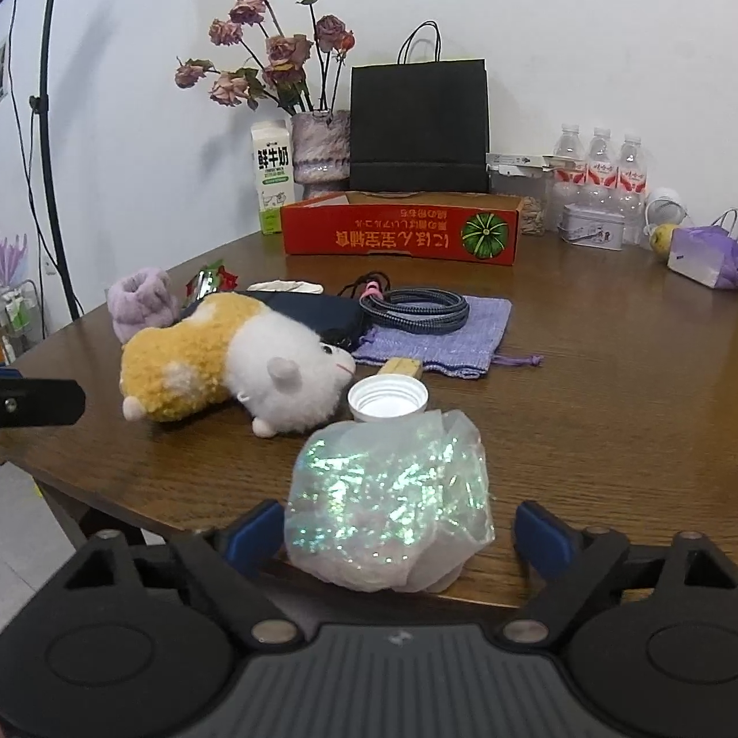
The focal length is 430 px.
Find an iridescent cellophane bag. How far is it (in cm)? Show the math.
Location: (393, 498)
Opposite edges: (286, 518), (488, 494)
Apparent span = sqrt((488 - 286)^2 + (518 - 494)^2) = 203 px
True span ≈ 5.8 cm
Distance = focal length * true span / apparent span = 430 * 5.8 / 203 = 12.3 cm
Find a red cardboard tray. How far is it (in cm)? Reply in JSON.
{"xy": [401, 232], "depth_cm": 52.1}
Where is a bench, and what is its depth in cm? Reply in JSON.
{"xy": [631, 393], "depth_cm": 25.4}
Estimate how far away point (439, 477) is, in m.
0.12
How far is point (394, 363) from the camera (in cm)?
26.2
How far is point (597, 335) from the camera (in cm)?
33.2
